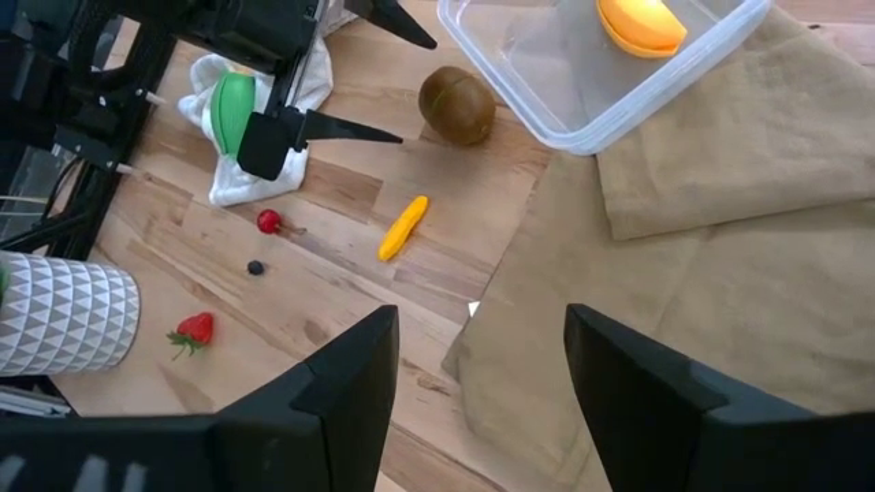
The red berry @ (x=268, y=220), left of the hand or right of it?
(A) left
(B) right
(A)
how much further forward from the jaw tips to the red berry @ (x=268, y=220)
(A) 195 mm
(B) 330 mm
(B)
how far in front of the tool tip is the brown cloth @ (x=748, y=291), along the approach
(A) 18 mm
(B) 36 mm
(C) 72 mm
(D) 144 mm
(D)
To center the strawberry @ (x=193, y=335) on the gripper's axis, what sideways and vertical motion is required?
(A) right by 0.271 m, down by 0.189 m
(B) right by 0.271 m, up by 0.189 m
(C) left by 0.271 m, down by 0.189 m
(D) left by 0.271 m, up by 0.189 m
(C)
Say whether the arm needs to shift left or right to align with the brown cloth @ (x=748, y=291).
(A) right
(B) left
(A)
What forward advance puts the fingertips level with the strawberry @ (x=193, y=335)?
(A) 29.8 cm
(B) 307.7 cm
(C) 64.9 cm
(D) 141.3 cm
(A)
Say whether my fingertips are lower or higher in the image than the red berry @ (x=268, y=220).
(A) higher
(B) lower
(B)
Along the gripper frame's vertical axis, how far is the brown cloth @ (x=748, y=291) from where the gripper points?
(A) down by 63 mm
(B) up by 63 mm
(A)
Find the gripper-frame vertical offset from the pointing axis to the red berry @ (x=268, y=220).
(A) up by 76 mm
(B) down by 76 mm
(B)
